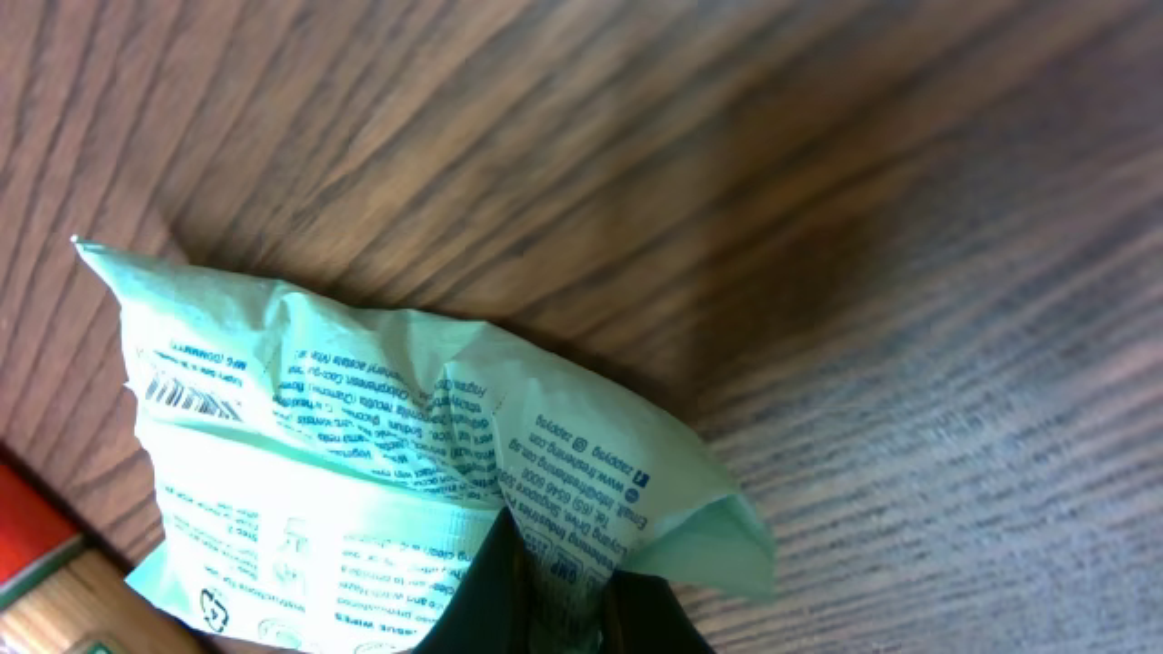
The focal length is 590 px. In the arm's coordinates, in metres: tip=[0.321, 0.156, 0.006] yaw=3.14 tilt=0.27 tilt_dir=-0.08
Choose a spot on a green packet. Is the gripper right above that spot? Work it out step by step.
Green packet: pixel (349, 427)
Spot straight below the gripper: (574, 540)
Error right in the image ~ -0.040 m
Error up in the image ~ 0.014 m
Image right, in the arm's axes = (cos(yaw), sin(yaw)) = (cos(3.14), sin(3.14)) = (-1.000, 0.002)
Image up, in the arm's axes = (-sin(yaw), cos(yaw)) = (-0.002, -1.000)
Move = error right * image right + error up * image up = -0.040 * (-1.000, 0.002) + 0.014 * (-0.002, -1.000) = (0.040, -0.014) m
New position = tip + move = (0.321, 0.156) + (0.040, -0.014) = (0.361, 0.142) m
Distance to move = sqrt(0.040**2 + (-0.014)**2) = 0.042 m
Lined up (within 0.02 m)? 0.042 >= 0.02, so no
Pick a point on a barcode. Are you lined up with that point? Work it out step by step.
Barcode: pixel (168, 391)
Spot straight below the gripper: (574, 540)
Error right in the image ~ -0.080 m
Error up in the image ~ 0.014 m
Image right, in the arm's axes = (cos(yaw), sin(yaw)) = (cos(3.14), sin(3.14)) = (-1.000, 0.002)
Image up, in the arm's axes = (-sin(yaw), cos(yaw)) = (-0.002, -1.000)
Move = error right * image right + error up * image up = -0.080 * (-1.000, 0.002) + 0.014 * (-0.002, -1.000) = (0.080, -0.014) m
New position = tip + move = (0.321, 0.156) + (0.080, -0.014) = (0.401, 0.142) m
Distance to move = sqrt(0.080**2 + (-0.014)**2) = 0.081 m
Lined up (within 0.02 m)? 0.081 >= 0.02, so no
